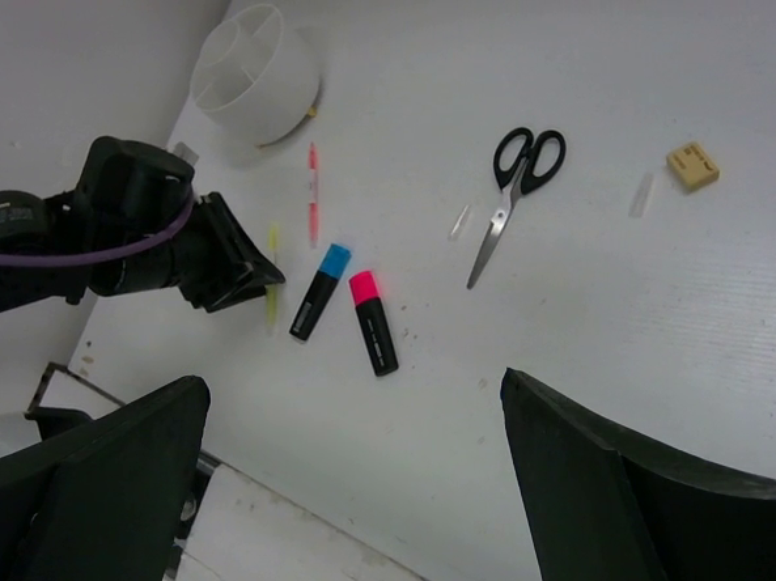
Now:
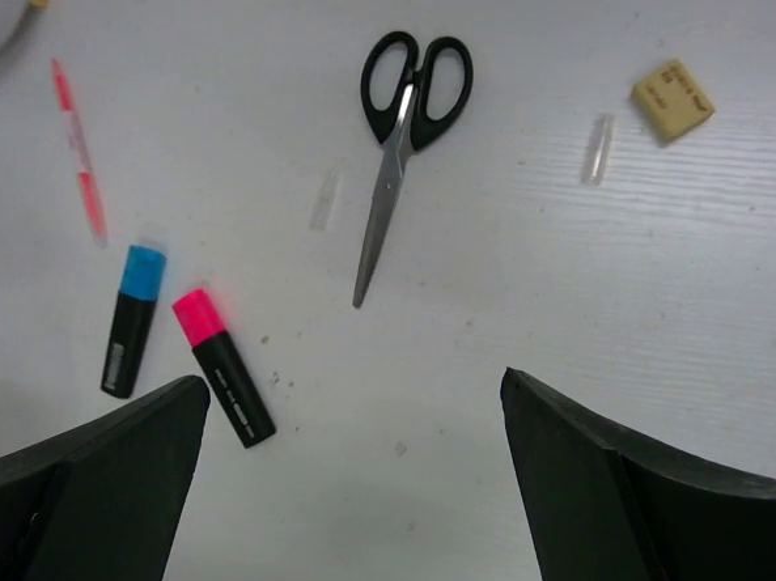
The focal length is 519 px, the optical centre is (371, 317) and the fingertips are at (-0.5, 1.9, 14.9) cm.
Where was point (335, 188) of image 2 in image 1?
[468, 216]
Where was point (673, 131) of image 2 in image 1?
[690, 183]
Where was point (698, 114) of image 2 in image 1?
[707, 172]
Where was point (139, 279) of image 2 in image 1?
[332, 263]
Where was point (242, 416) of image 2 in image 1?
[379, 352]
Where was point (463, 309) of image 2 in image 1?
[540, 292]
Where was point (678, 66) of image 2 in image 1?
[695, 145]
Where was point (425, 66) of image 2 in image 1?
[536, 146]
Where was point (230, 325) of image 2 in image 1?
[383, 295]
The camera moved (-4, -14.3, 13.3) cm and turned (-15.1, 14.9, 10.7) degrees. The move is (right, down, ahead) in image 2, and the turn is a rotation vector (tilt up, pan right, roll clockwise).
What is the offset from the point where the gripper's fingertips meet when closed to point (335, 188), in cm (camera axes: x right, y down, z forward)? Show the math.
In image 1: (468, 216)
Lens distortion: small
With the camera's turn undone = (468, 216) rotated by (15.1, -14.9, -10.7) degrees = (299, 59)
Shift in y = 59 - 188 = -129 px
Pixels from centre = 59 - 317 = -258 px
Depth = (focal length * move down - pixels from centre * move ahead) / shift = (519 * (-14.3) - (-258) * 13.3) / (-129) = (-7421.7 - (-3431.4)) / (-129) = -3990.3 / (-129) = 30.9 cm
Right of the camera = (x - centre x) * depth / focal length = (335 - 371) * 30.9 / 519 = -2.1 cm
Down from the camera = (y - centre y) * depth / focal length = (188 - 317) * 30.9 / 519 = -7.7 cm
From the fingertips = (right, down, depth) - fingertips = (-2.1, -7.7, 30.9) - (-0.5, 1.9, 14.9) = (-1.6, -9.6, 16.0) cm
Between the fingers? no
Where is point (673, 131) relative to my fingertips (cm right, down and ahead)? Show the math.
In image 1: (690, 183)
Lens distortion: small
With the camera's turn undone = (690, 183) rotated by (15.1, -14.9, -10.7) degrees = (510, 1)
Shift in x = 510 - 673 = -163 px
Pixels from centre = 510 - 371 = 139 px
Depth = (focal length * move right - pixels from centre * move ahead) / shift = (519 * (-4) - 139 * 13.3) / (-163) = (-2076 - 1848.7) / (-163) = -3924.7 / (-163) = 24.1 cm
Right of the camera: about 14.2 cm
Down from the camera: about -8.8 cm
From the fingertips = (right, down, depth) - fingertips = (14.2, -8.8, 24.1) - (-0.5, 1.9, 14.9) = (14.7, -10.7, 9.2) cm
Between the fingers? no
